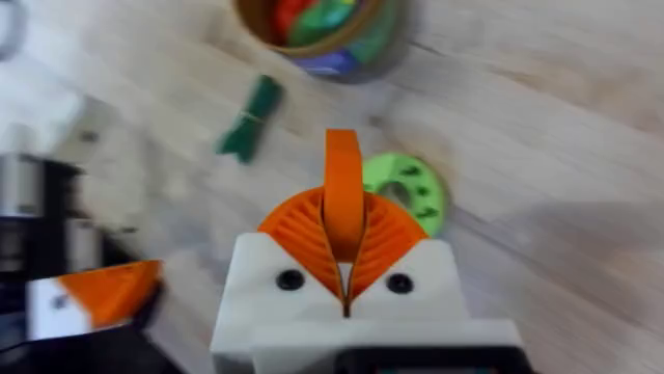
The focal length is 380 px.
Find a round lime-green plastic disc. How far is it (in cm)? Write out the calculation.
Location: (395, 170)
Edges: (370, 159), (445, 212)
Apparent size = √((445 − 370)² + (212 − 159)²) = 92 px
True size ≈ 8.3 cm
Depth = focal length × true size / apparent size = 380 × 8.3 / 92 = 34.3 cm
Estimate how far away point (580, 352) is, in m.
0.299
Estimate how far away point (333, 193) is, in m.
0.179
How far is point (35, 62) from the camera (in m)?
0.582
